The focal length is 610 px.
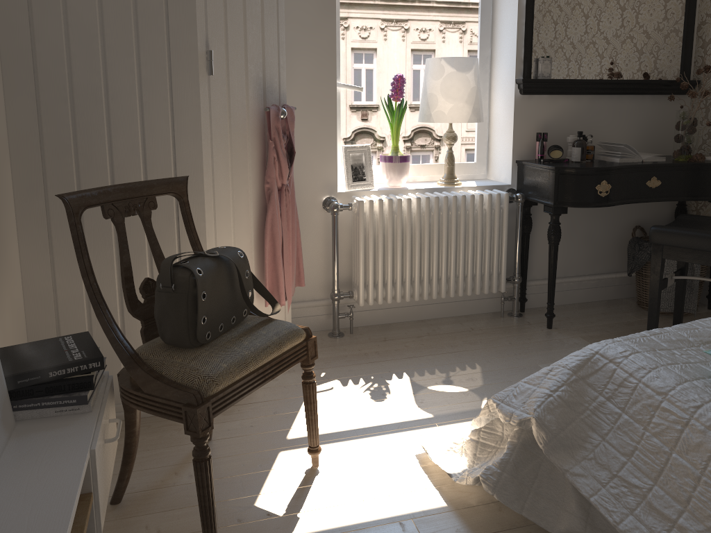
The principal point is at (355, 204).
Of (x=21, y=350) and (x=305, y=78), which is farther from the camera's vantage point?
(x=305, y=78)

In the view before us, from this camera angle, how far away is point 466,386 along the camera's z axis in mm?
2455

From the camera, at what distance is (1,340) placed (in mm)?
1804

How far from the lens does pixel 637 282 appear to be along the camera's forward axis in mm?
3392

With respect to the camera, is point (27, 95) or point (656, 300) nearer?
point (27, 95)

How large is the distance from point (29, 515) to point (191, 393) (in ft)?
1.51

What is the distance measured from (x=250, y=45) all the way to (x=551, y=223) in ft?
5.45

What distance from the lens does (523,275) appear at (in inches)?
129

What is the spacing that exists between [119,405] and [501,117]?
2310 mm

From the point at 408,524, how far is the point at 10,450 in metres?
1.01

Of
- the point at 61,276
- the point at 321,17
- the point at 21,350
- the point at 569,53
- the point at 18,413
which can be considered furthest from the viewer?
the point at 569,53

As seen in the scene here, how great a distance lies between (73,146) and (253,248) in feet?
2.50

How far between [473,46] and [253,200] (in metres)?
1.63

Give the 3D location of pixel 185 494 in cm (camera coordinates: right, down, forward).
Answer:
(-49, 84, 178)

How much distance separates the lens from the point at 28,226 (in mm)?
2035

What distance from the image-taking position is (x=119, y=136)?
2069mm

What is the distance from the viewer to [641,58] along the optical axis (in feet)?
11.0

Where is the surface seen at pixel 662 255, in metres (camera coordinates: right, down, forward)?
(1.34, 0.22, 2.67)

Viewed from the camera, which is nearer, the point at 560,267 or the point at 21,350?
the point at 21,350

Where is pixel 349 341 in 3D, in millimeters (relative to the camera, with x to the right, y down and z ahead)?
(-28, 652, 2932)

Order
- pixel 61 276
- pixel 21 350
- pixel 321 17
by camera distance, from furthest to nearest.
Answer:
pixel 321 17
pixel 61 276
pixel 21 350

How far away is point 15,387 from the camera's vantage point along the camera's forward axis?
4.33 feet

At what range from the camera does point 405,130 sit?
3307 millimetres
